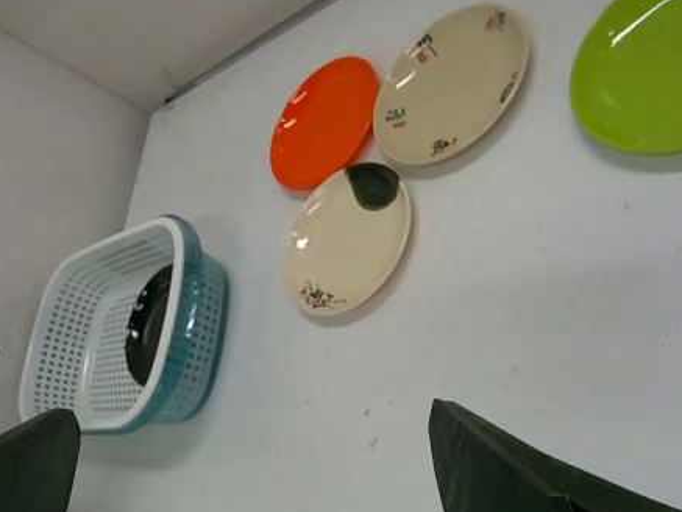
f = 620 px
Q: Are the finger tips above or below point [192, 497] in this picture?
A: above
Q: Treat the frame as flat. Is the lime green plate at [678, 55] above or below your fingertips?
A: above
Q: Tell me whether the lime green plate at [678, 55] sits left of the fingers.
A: no
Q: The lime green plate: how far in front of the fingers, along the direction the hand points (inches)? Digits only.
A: 12.4
